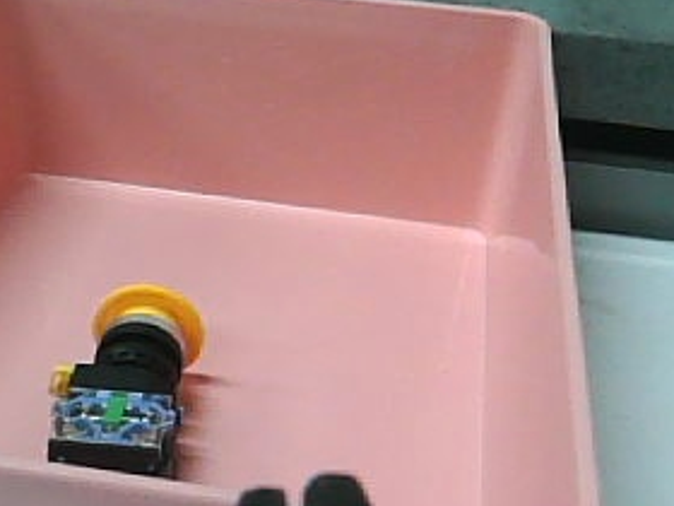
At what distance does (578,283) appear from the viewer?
0.508 m

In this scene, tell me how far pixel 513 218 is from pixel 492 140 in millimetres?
80

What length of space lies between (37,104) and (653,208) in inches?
11.13

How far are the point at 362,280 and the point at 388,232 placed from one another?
4.5cm

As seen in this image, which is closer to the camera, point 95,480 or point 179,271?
point 95,480

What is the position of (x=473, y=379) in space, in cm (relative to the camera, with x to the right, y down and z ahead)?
(5.0, 4.6, 43.5)

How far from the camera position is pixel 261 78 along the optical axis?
1.679 ft

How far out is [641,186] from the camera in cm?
54.1

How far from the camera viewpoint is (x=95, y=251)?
1.608 feet

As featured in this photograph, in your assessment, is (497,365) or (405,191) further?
(405,191)

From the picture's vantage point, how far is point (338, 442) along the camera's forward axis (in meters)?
0.397

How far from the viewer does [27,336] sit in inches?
17.05

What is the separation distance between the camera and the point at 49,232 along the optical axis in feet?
1.642

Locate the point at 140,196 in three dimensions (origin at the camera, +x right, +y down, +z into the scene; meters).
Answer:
(-0.089, -0.026, 0.535)

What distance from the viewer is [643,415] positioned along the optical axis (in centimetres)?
43.2

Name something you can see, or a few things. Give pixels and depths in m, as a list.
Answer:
- pink plastic bin (323, 13): 0.497 m
- small push-button switch (123, 391): 0.361 m

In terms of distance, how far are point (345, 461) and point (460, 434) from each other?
0.144 ft

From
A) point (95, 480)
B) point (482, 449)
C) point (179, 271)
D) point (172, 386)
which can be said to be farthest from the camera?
point (179, 271)
